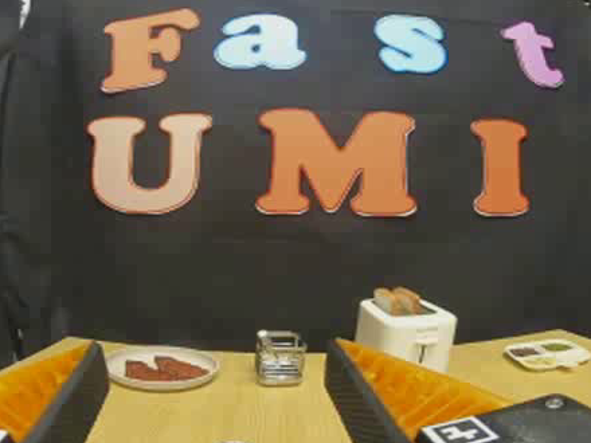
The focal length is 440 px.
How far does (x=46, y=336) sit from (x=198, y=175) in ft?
1.897

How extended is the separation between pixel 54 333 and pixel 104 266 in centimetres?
24.4

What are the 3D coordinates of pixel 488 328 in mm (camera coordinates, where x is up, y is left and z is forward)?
(-272, -442, 897)

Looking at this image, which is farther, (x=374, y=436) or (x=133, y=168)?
(x=133, y=168)

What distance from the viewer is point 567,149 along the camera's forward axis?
35.87 inches

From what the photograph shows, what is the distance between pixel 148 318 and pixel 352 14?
35.88 inches

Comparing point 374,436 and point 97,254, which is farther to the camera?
point 97,254

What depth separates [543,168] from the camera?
907mm

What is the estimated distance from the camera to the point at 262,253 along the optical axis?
0.894m

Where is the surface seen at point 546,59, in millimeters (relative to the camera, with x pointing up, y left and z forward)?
(441, -665, 917)

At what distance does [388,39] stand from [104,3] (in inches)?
27.78

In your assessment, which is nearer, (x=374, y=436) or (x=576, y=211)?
(x=374, y=436)

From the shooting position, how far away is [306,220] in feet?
2.936

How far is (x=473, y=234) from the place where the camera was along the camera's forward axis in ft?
2.959

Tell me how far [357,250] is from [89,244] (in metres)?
0.580

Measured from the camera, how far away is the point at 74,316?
0.894 metres

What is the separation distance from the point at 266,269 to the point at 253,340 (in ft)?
0.578

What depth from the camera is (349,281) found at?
2.931 feet

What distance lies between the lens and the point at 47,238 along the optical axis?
90.8 centimetres

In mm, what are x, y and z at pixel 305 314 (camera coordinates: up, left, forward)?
(-220, -26, 892)

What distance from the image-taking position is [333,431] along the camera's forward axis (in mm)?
544
